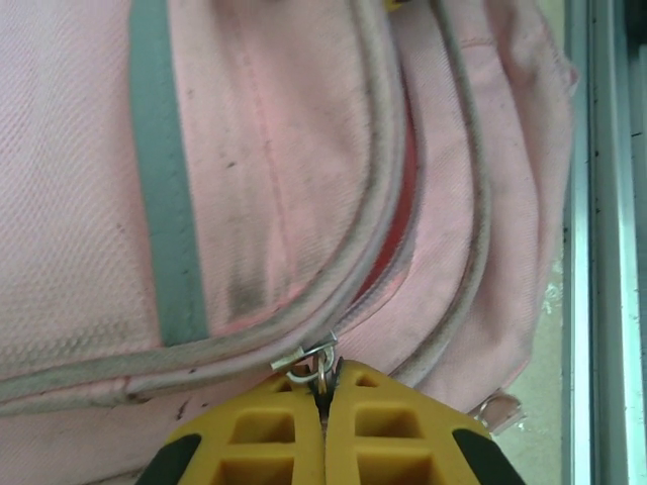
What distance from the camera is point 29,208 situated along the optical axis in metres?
0.079

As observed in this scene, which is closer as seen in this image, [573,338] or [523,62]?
[523,62]

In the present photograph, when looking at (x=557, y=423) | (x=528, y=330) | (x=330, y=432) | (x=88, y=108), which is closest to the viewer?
(x=330, y=432)

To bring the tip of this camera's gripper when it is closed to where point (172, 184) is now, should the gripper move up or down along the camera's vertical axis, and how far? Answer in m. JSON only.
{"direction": "up", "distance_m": 0.046}

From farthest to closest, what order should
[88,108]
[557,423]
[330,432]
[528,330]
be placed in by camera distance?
1. [557,423]
2. [528,330]
3. [88,108]
4. [330,432]

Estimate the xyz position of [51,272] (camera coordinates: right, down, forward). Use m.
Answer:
(-0.054, 0.007, 0.079)

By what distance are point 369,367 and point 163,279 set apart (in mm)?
49

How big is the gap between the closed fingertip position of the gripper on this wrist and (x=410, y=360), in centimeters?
2.4

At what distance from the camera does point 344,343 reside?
3.68 inches

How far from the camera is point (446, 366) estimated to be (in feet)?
0.372

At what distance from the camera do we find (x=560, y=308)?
0.199 m

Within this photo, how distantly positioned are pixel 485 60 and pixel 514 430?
162 millimetres

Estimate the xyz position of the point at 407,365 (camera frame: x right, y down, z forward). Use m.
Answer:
(0.022, 0.032, 0.100)

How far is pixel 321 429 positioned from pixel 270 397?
1.4 cm

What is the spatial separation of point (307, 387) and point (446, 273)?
0.167 ft

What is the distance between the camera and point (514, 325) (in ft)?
0.375

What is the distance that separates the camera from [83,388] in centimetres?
7.8

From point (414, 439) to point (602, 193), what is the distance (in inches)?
8.84

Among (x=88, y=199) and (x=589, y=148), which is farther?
(x=589, y=148)

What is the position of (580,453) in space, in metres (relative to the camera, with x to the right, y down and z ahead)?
(0.120, 0.098, 0.179)

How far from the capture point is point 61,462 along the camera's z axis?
86mm

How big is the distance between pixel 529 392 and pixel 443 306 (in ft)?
0.390

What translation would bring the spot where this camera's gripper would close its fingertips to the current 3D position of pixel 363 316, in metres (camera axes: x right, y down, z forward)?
(0.010, -0.015, 0.003)

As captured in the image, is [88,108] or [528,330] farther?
[528,330]

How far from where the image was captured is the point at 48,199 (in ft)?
0.264

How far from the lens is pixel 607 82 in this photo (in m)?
0.244

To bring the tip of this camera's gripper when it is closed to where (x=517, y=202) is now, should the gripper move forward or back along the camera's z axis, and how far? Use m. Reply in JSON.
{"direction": "forward", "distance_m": 0.027}
